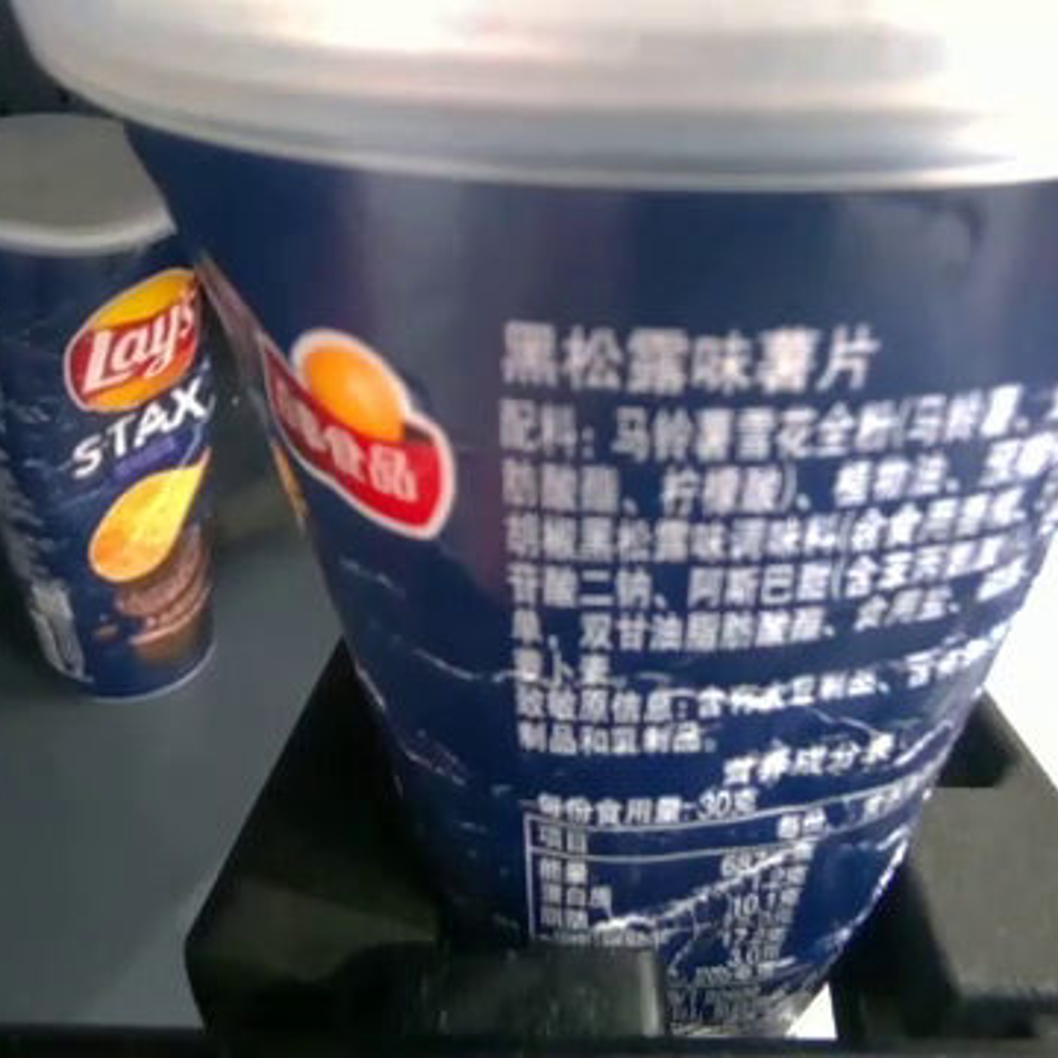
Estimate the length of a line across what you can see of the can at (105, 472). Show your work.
Actual size: about 20.9 cm
Opposite edges: (32, 115), (151, 696)
Apparent size = sqrt((151 - 32)^2 + (696 - 115)^2) = 593 px
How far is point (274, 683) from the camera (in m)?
0.399
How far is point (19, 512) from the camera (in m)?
0.306
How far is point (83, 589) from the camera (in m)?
0.330
